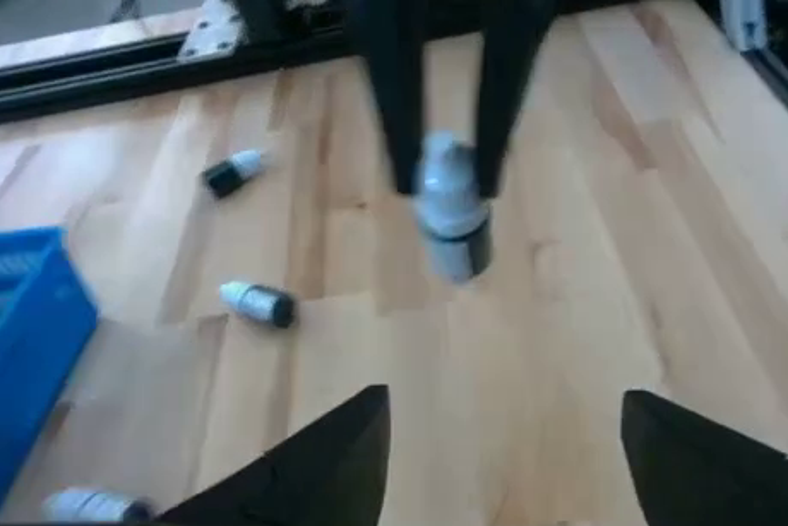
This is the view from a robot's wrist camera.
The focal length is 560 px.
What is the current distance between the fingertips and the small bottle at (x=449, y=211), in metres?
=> approximately 0.045 meters
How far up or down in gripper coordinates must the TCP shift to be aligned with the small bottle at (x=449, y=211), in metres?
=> 0.035 meters up
